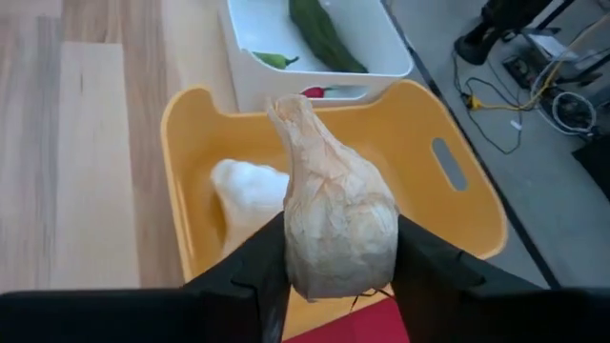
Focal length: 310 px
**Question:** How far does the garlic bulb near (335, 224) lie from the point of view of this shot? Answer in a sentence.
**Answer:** The garlic bulb near (335, 224) is at a depth of 8.3 cm.

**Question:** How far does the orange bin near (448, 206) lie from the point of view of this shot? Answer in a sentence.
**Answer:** The orange bin near (448, 206) is at a depth of 24.3 cm.

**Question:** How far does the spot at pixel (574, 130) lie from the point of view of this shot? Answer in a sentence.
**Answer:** The spot at pixel (574, 130) is at a depth of 202.0 cm.

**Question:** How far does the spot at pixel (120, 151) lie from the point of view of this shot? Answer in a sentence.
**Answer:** The spot at pixel (120, 151) is at a depth of 22.7 cm.

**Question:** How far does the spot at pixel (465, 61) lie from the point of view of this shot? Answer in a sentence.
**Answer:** The spot at pixel (465, 61) is at a depth of 211.6 cm.

